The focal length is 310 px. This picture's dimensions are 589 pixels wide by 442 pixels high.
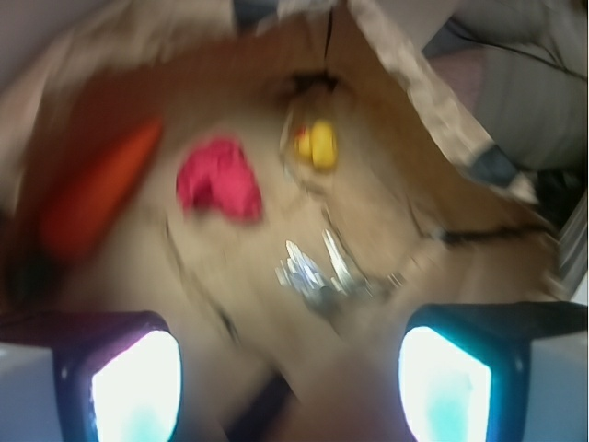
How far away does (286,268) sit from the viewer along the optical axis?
8.41 inches

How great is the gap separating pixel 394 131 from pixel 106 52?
0.188 meters

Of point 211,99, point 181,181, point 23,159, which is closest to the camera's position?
point 23,159

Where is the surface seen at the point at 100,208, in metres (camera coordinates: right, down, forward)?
(-0.108, -0.010, 0.179)

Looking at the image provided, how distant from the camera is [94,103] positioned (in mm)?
140

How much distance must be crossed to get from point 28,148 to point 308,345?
0.611 feet

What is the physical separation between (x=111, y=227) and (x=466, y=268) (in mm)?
226

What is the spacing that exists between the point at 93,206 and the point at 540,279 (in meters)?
0.235

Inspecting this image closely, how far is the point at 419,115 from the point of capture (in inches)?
5.38

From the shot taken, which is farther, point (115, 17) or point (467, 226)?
point (467, 226)

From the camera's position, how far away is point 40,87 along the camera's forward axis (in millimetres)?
107

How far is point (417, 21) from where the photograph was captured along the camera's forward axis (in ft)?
0.728

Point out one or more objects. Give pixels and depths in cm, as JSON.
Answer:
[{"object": "yellow duck", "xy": [315, 145], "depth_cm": 20.9}, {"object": "orange carrot", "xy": [92, 198], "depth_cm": 17.5}, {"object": "silver keys", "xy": [317, 270], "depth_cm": 21.7}, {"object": "red crumpled scrap", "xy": [219, 180], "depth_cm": 17.7}]

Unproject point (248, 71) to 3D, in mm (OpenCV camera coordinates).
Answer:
(-20, -97, 189)

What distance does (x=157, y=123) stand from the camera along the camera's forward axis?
0.197 metres

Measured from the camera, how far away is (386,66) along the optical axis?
0.434ft

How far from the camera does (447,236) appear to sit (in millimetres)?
207
